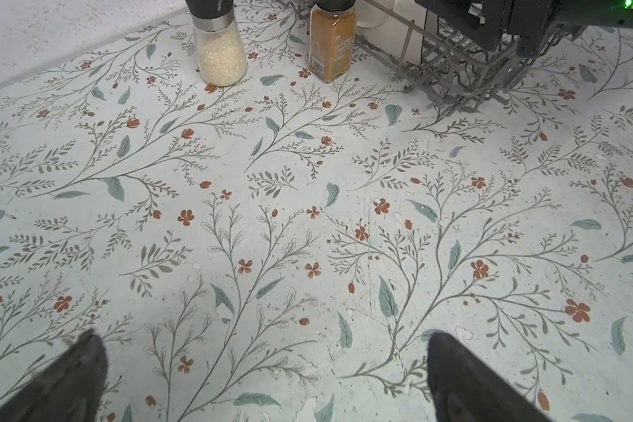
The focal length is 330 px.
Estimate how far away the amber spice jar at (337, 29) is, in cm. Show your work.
True size ≈ 5.1 cm
Edge pixels: (310, 29), (354, 30)
Size in pixels = √((354 − 310)² + (30 − 29)²) = 44 px
Depth = focal length × true size / size in pixels = 330 × 5.1 / 44 = 38.2 cm
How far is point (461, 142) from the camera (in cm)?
37.3
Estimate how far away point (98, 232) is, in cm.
33.9
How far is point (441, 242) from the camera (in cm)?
31.2
